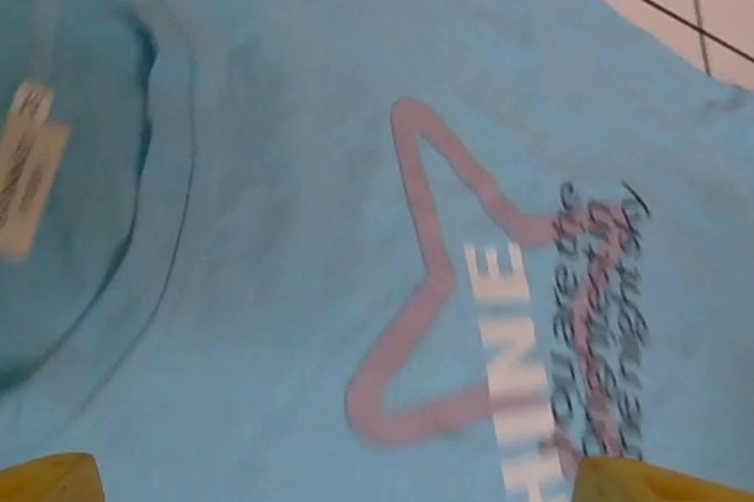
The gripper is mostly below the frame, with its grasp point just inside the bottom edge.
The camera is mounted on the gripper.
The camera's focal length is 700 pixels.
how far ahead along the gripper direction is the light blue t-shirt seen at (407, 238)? 16.7 cm
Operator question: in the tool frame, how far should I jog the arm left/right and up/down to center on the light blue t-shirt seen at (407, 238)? right 2.8 cm; down 4.6 cm
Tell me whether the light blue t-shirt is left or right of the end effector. right
